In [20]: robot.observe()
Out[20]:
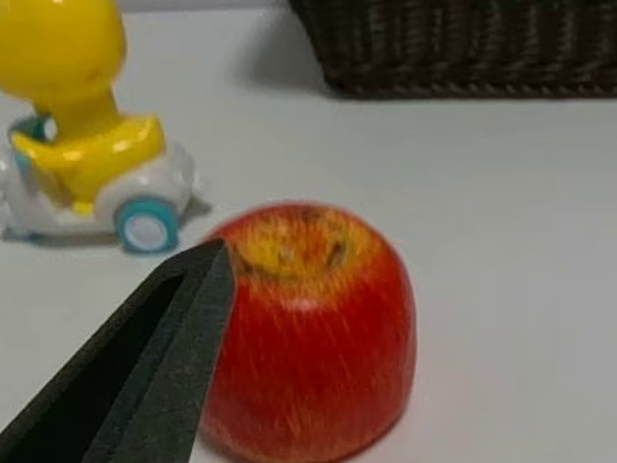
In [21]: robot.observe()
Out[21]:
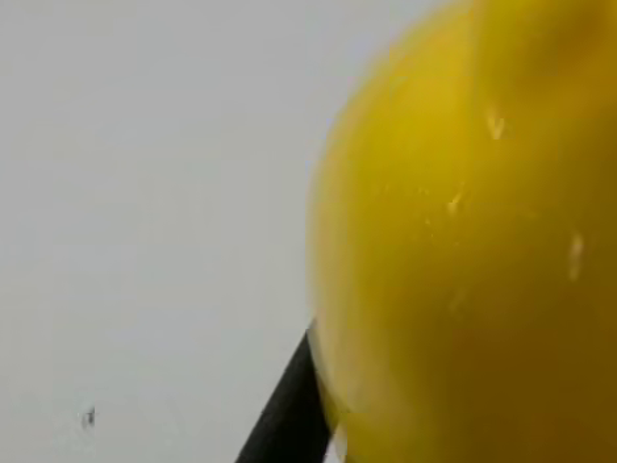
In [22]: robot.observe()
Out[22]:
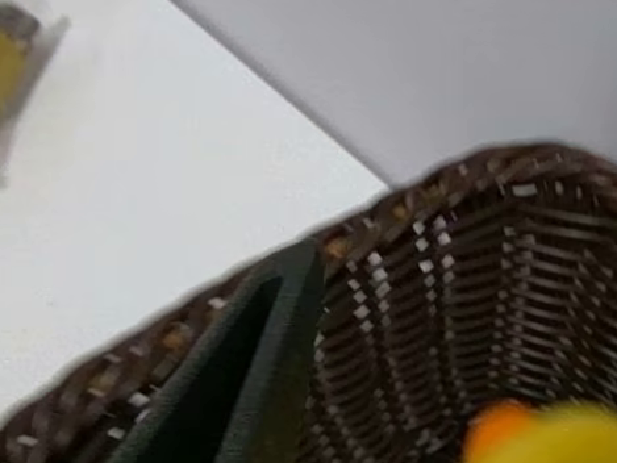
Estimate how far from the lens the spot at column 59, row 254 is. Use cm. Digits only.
40.2
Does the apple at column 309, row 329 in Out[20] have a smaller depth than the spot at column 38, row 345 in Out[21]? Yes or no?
no
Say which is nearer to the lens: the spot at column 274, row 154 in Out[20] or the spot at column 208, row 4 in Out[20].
spot at column 274, row 154 in Out[20]
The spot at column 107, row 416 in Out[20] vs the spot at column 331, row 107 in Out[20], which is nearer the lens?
spot at column 107, row 416 in Out[20]
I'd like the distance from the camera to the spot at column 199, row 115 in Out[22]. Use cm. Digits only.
46.1
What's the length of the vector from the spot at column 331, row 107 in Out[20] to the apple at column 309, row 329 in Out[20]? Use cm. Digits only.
29.2
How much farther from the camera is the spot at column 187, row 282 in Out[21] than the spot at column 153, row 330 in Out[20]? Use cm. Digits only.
10.0
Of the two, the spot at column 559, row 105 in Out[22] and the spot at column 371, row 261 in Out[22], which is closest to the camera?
spot at column 371, row 261 in Out[22]
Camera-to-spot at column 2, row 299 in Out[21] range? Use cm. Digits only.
21.8
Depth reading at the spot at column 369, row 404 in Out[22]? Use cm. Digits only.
25.9
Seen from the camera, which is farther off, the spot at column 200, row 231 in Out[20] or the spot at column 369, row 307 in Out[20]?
spot at column 200, row 231 in Out[20]
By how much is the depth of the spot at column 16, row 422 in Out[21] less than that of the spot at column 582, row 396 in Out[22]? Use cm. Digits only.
7.8
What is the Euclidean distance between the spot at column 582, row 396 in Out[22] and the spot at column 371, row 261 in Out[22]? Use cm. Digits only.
9.9
